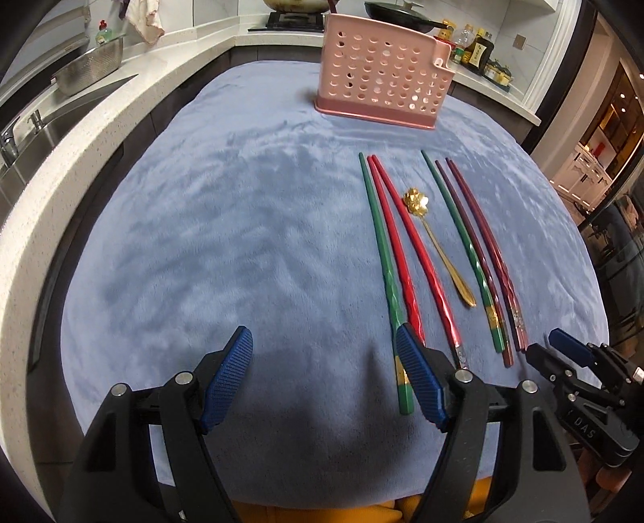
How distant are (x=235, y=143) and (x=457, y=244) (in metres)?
0.246

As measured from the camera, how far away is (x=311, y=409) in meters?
0.125

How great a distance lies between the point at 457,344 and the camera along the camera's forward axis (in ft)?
0.493

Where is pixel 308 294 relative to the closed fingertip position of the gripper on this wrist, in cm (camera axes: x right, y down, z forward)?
(-0.9, -1.3, 3.0)

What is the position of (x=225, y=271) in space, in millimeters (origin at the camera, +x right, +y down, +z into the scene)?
(-66, 7, 161)

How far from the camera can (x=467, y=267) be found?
0.190 metres

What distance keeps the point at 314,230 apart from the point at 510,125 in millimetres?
1197

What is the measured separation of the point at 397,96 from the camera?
0.887 feet

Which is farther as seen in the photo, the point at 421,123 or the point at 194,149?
the point at 421,123

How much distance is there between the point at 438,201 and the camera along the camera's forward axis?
0.228 metres

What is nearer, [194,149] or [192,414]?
[192,414]

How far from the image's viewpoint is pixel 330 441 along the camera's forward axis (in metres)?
0.115

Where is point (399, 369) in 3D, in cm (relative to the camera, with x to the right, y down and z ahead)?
(4.9, 6.9, 14.1)

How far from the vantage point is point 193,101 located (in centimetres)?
31.0

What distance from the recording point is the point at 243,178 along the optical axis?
0.204 metres

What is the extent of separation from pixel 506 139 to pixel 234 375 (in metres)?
0.610

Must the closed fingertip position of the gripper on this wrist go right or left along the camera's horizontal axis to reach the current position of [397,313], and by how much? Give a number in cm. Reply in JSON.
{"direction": "right", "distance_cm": 5.1}

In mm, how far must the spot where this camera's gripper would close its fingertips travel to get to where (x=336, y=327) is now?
25

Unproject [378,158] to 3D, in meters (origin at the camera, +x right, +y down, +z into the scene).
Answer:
(0.061, -0.111, 0.247)

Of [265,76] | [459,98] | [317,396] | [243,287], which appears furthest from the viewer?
[459,98]

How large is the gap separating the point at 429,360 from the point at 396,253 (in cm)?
11.1

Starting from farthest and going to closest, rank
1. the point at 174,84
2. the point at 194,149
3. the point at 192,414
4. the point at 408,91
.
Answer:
the point at 174,84 > the point at 408,91 > the point at 194,149 > the point at 192,414

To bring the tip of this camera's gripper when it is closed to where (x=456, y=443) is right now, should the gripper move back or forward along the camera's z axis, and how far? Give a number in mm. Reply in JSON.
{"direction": "back", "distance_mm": 87}

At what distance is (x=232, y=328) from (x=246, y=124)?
0.798ft

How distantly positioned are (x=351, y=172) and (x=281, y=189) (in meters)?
0.072

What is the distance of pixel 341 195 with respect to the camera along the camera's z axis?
209 mm

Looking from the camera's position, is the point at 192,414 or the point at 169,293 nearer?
the point at 192,414
